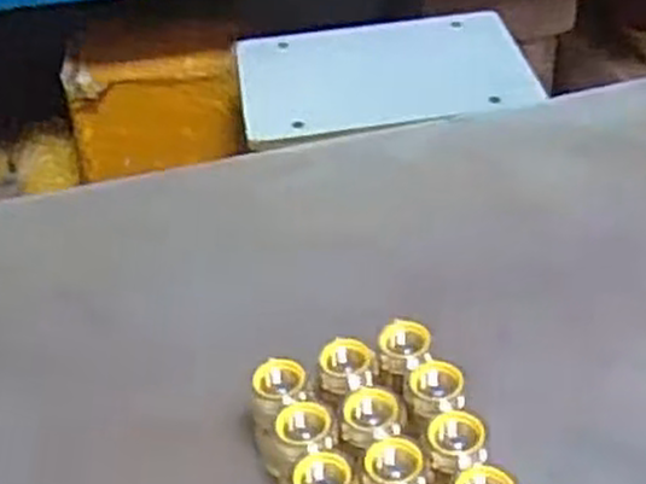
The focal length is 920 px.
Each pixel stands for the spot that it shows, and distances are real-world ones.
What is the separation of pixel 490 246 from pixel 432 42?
571 mm

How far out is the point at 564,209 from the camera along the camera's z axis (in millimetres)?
614

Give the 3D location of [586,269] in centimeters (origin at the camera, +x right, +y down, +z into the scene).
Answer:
(16.5, 1.7, 56.8)

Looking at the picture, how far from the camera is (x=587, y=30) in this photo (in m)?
1.71

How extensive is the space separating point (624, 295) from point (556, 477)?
0.14 m

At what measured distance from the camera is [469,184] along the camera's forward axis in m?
0.66

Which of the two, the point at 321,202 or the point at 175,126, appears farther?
the point at 175,126

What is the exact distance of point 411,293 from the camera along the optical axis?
58.1 centimetres

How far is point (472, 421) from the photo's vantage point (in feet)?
1.34

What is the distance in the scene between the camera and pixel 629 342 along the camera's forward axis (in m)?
0.52

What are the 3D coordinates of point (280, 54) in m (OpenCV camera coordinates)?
(-0.051, -0.227, 1.130)

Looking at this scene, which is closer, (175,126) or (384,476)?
(384,476)

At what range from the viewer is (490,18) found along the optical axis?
1.14 meters

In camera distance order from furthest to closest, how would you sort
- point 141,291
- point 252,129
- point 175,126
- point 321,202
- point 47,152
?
1. point 47,152
2. point 175,126
3. point 252,129
4. point 321,202
5. point 141,291

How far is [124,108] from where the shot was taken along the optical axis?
1.34 meters

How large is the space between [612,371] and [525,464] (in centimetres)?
8.3

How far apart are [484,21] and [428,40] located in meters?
0.08

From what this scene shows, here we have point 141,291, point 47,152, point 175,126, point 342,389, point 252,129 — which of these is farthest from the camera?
point 47,152

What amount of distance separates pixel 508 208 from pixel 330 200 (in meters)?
0.13

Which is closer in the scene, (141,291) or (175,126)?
(141,291)

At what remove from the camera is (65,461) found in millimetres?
503

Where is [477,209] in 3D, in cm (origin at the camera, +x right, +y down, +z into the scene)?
(10.7, -2.2, 63.2)

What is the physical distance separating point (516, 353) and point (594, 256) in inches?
3.53
